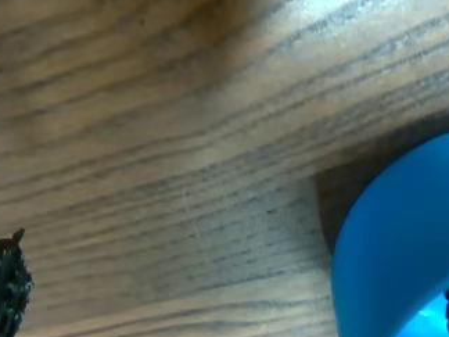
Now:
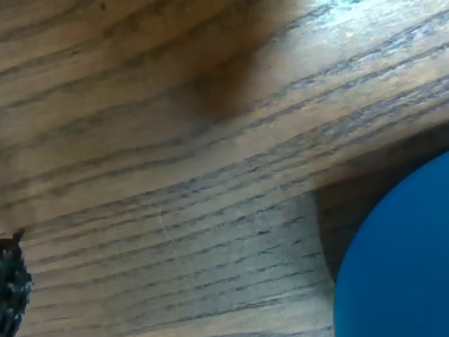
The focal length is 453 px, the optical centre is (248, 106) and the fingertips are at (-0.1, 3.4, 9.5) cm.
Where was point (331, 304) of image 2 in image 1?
[329, 276]
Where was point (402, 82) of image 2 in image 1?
[387, 84]
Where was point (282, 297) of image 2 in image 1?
[286, 269]
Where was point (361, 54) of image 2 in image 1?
[352, 61]
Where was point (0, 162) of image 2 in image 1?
[52, 151]
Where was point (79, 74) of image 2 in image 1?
[120, 77]
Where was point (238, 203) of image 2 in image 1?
[250, 185]
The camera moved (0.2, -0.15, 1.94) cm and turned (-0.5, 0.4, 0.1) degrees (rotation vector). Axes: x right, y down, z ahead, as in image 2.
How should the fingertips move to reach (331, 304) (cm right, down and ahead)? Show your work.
Same point in image 1: (329, 276)
Lens distortion: small
Without the rotation = (329, 276) rotated by (0.5, -0.4, -0.1) degrees = (326, 271)
Parallax in y = 271 − 304 = -33 px
Pixels from centre = 271 − 106 = 165 px
Depth = (focal length × move down − pixels from centre × move ahead) ÷ parallax = (453 × (-0.15) − 165 × 1.94) ÷ (-33) = (-67.95 − 320.1) ÷ (-33) = -388.05 ÷ (-33) = 11.8 cm
Right of the camera = (x − centre x) × depth ÷ focal length = (331 − 248) × 11.8 ÷ 453 = 2.2 cm
Down from the camera = (y − centre y) × depth ÷ focal length = (304 − 106) × 11.8 ÷ 453 = 5.2 cm
Offset = (right, down, depth) − fingertips = (2.2, 5.2, 11.8) − (-0.1, 3.4, 9.5) = (2.3, 1.8, 2.3) cm
Between the fingers? no
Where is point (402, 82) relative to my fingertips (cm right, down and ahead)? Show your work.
Same point in image 1: (387, 84)
Lens distortion: small
Without the rotation = (387, 84) rotated by (0.5, -0.4, -0.1) degrees = (384, 80)
Parallax in x = 384 − 402 = -18 px
Pixels from centre = 384 − 248 = 136 px
Depth = (focal length × move right − pixels from centre × move ahead) ÷ parallax = (453 × 0.2 − 136 × 1.94) ÷ (-18) = (90.6 − 263.84) ÷ (-18) = -173.24 ÷ (-18) = 9.6 cm
Right of the camera = (x − centre x) × depth ÷ focal length = (402 − 248) × 9.6 ÷ 453 = 3.3 cm
Down from the camera = (y − centre y) × depth ÷ focal length = (82 − 106) × 9.6 ÷ 453 = -0.5 cm
Offset = (right, down, depth) − fingertips = (3.3, -0.5, 9.6) − (-0.1, 3.4, 9.5) = (3.4, -3.9, 0.1) cm
Between the fingers? no
